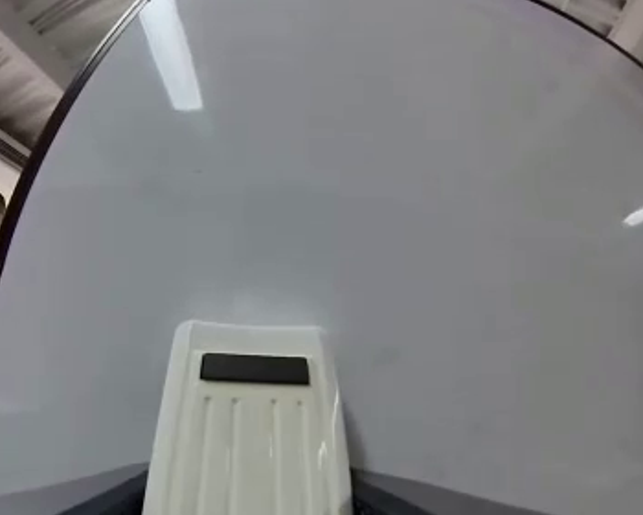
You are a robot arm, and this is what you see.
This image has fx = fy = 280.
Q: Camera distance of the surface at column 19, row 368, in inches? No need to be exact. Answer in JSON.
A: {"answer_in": 3}
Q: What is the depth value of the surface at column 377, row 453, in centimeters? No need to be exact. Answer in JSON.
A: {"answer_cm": 9}
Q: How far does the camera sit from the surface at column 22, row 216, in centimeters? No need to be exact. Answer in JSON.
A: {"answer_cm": 12}
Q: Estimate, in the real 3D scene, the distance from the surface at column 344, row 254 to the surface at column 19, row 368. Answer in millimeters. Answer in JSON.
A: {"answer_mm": 184}
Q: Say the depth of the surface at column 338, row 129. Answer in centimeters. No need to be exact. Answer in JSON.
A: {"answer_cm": 15}
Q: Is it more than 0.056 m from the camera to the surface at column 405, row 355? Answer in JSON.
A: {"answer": true}
